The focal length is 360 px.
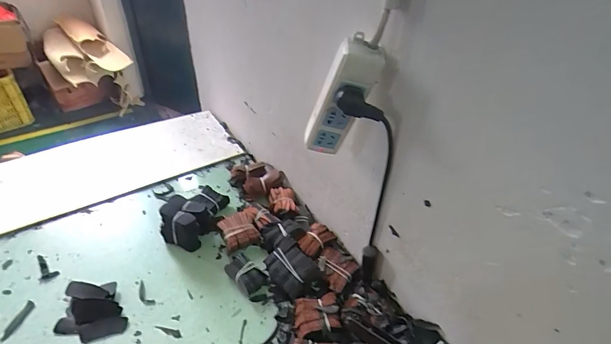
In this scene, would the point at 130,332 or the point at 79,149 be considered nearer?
the point at 130,332

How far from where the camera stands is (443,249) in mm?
456

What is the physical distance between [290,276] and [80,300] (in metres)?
0.327

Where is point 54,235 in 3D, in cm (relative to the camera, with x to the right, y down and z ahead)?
(-45.8, 11.5, 64.9)

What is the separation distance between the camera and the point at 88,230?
2.195 feet

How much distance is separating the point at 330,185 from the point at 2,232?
591mm

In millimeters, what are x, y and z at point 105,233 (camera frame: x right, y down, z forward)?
(-374, 114, 668)

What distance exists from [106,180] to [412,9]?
2.322 ft

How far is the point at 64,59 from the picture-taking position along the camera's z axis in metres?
1.729

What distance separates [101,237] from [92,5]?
5.481ft

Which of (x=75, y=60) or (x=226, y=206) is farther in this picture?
(x=75, y=60)

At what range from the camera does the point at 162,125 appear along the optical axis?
911 millimetres

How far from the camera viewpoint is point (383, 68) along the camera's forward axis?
413 millimetres

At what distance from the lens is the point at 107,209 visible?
0.709m

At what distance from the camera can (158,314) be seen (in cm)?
56.0

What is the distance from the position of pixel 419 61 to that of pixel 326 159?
0.262 m

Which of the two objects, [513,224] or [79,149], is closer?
[513,224]

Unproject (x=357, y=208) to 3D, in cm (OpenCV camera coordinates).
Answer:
(8.8, 6.0, 59.5)

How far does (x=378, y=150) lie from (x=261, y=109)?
1.090 ft

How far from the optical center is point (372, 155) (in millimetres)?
509

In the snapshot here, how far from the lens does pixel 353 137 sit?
0.517 metres

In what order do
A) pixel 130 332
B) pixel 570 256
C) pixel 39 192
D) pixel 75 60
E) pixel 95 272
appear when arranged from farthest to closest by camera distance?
pixel 75 60 → pixel 39 192 → pixel 95 272 → pixel 130 332 → pixel 570 256

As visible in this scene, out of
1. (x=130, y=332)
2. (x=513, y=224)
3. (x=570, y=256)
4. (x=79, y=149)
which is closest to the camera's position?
(x=570, y=256)
